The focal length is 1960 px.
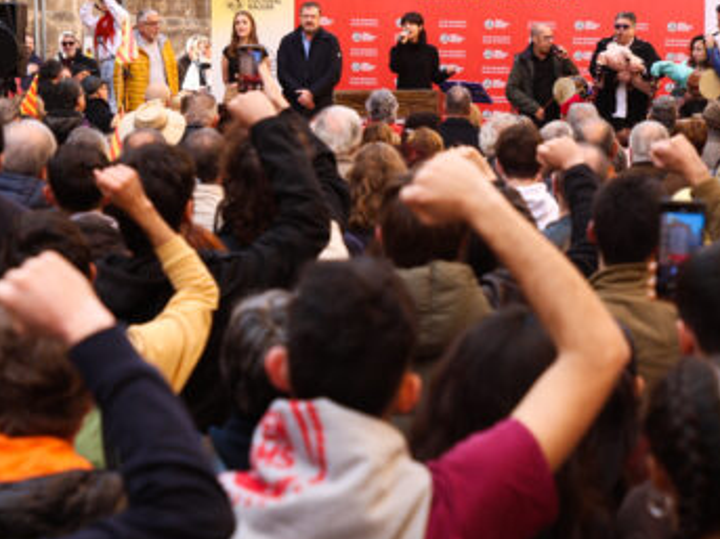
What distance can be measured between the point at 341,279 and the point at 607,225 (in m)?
1.98

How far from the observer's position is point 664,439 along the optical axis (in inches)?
107

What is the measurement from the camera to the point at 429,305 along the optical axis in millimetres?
4676

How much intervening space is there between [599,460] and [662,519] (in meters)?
0.56

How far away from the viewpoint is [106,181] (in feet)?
15.1

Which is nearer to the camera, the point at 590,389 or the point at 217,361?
the point at 590,389

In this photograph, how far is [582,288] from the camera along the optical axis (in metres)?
3.04

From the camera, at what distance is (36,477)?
326 cm

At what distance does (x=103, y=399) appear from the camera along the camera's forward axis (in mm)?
2521

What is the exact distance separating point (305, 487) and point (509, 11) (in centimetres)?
2030

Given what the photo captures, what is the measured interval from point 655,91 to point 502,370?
43.8ft

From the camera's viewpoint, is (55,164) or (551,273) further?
(55,164)

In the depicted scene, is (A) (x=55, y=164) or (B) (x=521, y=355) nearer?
(B) (x=521, y=355)

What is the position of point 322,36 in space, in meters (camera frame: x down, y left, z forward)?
(-1.81, 0.29, 15.12)

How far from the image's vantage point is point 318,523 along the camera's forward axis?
2703 millimetres

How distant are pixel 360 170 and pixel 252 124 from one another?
186 centimetres

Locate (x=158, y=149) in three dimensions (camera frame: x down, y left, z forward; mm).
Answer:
(-317, 533, 5182)

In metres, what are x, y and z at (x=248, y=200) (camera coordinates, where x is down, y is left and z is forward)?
(-0.19, 0.30, 5.33)

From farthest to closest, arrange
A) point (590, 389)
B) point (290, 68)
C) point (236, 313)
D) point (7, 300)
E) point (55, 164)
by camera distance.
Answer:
point (290, 68) → point (55, 164) → point (236, 313) → point (590, 389) → point (7, 300)

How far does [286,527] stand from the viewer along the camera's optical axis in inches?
107

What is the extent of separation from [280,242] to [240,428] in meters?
1.52

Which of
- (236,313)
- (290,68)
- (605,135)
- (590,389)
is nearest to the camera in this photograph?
(590,389)

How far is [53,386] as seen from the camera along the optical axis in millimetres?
3403
